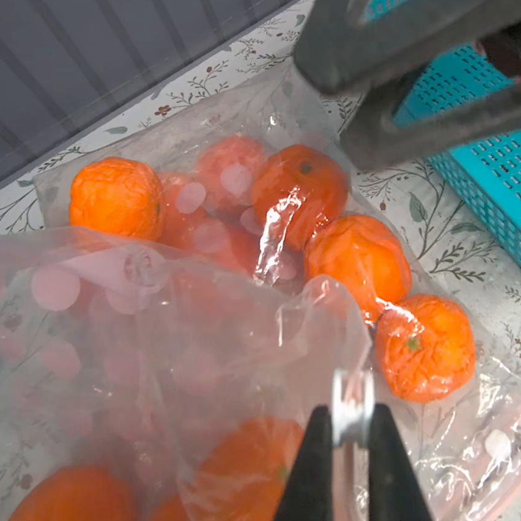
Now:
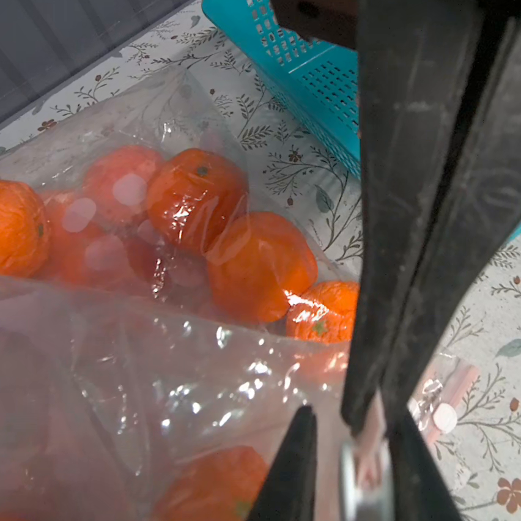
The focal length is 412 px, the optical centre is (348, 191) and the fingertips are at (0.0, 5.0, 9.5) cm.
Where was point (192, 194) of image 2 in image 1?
[296, 190]
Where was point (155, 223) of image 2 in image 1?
[258, 215]
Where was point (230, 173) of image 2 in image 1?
[332, 173]
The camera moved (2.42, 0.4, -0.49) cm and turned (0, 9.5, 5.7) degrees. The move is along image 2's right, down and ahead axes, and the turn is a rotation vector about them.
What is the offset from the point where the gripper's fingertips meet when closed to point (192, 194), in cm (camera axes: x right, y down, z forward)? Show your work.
Match in image 1: (296, 190)
Lens distortion: small
Without the rotation = (296, 190) rotated by (0, -9.5, -5.7) degrees = (225, 199)
Disparity in x = 225 − 192 = 33 px
Pixels from centre = 225 − 348 = -123 px
Depth = (focal length × move right − pixels from centre × move ahead) / disparity = (412 × 2.42 − (-123) × (-0.49)) / 33 = (997.04 − 60.27) / 33 = 936.77 / 33 = 28.4 cm
Right of the camera = (x − centre x) × depth / focal length = (192 − 348) × 28.4 / 412 = -10.8 cm
Down from the camera = (y − centre y) × depth / focal length = (194 − 191) × 28.4 / 412 = 0.2 cm
Offset = (right, down, depth) − fingertips = (-10.8, 0.2, 28.4) − (0.0, 5.0, 9.5) = (-10.8, -4.8, 18.9) cm
Between the fingers? no
